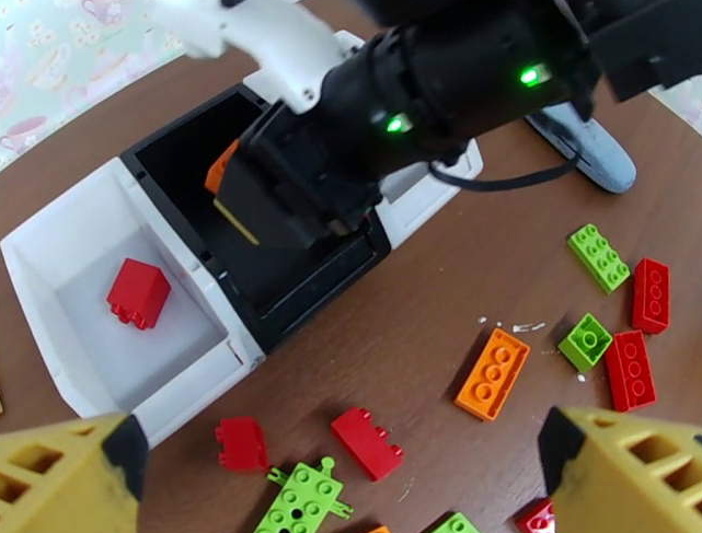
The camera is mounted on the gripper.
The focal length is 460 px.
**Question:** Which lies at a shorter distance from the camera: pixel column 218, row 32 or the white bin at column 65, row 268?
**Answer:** Pixel column 218, row 32

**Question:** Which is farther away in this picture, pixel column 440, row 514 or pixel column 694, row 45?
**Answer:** Pixel column 440, row 514

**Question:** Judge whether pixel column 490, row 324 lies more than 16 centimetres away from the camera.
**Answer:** Yes

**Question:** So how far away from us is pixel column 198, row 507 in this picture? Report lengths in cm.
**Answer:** 26.6 centimetres

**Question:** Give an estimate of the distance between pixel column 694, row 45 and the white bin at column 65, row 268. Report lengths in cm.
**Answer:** 41.9 centimetres

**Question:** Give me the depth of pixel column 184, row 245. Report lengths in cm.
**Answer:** 27.6 centimetres

